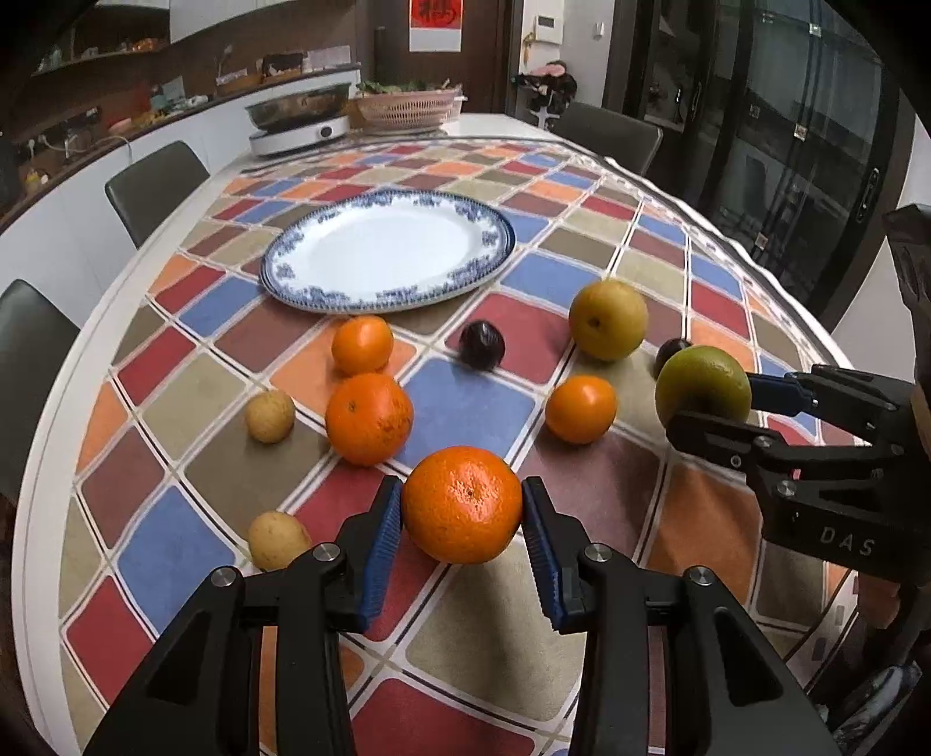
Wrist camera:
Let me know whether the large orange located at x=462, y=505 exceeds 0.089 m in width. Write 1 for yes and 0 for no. 0
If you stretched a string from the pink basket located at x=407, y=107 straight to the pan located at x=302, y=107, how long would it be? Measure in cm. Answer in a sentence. The actual distance between the pink basket located at x=407, y=107 and the pan located at x=302, y=107 is close to 22.9 cm.
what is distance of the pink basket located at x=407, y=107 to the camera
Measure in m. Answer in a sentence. From the lens, the pink basket located at x=407, y=107 is about 0.569 m away.
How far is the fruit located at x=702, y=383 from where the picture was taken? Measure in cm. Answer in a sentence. Measured from the camera, the fruit located at x=702, y=383 is 13.0 cm away.
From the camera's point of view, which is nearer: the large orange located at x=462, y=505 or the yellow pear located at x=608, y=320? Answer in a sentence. Of the large orange located at x=462, y=505 and the yellow pear located at x=608, y=320, the camera is closer to the large orange.
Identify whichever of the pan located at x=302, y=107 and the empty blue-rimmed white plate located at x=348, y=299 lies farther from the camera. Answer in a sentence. Seen from the camera, of the pan located at x=302, y=107 and the empty blue-rimmed white plate located at x=348, y=299 the further one is the pan.
